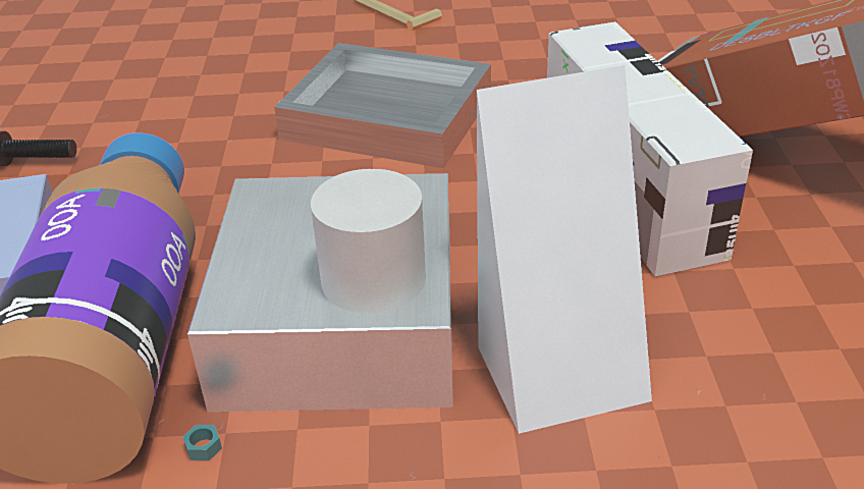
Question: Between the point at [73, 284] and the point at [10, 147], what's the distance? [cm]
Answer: 17.0 cm

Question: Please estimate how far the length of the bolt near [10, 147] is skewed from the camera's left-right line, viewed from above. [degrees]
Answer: 3 degrees

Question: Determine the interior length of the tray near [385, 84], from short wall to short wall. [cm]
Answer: 6.6 cm

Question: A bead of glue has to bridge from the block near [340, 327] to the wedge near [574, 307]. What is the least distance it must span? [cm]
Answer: 0.9 cm

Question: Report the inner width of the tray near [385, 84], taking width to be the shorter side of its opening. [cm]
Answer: 5.4 cm

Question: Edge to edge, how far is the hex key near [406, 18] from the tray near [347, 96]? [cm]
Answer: 5.6 cm

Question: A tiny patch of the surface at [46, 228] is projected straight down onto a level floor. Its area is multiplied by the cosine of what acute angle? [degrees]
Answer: 27 degrees

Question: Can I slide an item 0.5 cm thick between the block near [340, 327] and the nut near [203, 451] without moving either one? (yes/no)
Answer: yes

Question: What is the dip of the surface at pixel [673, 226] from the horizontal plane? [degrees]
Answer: 90 degrees

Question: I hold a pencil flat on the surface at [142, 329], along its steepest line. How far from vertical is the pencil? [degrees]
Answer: 25 degrees

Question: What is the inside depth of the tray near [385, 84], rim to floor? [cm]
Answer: 1.1 cm

